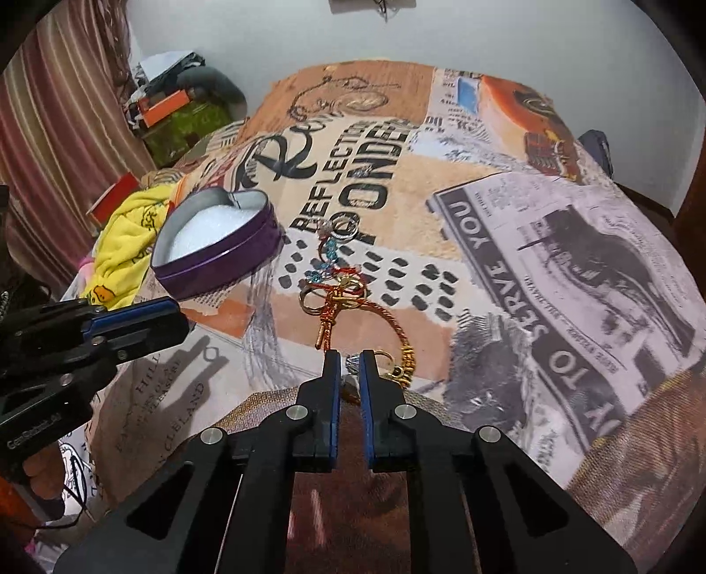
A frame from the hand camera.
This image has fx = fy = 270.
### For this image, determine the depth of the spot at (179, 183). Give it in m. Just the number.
0.461

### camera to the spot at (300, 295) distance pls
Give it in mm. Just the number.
177

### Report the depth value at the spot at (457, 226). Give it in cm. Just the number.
19.1

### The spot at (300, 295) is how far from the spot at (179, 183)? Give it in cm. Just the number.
48.1

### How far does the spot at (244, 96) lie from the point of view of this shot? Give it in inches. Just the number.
52.7

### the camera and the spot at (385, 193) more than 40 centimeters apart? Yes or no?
No

